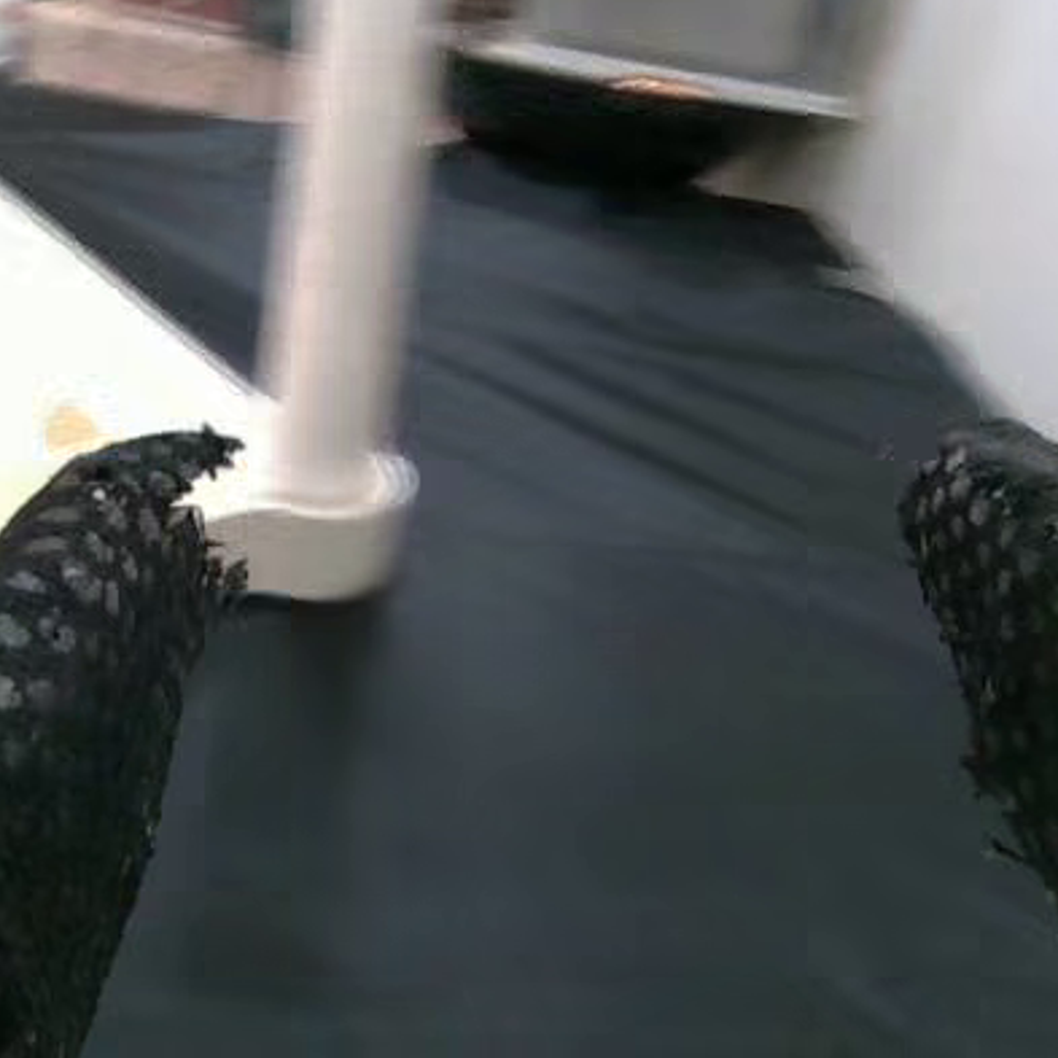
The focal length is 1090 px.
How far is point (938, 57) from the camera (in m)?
0.773
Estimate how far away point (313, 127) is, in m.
0.301
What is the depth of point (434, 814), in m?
0.292
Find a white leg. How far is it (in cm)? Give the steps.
Position in the image: (351, 187)
Edge pixels: (293, 129), (424, 147)
Apparent span = √((424 - 293)² + (147 - 129)²) = 132 px
True span ≈ 3.7 cm
Distance from the camera = focal length · true span / apparent span = 1090 · 3.7 / 132 = 30.6 cm
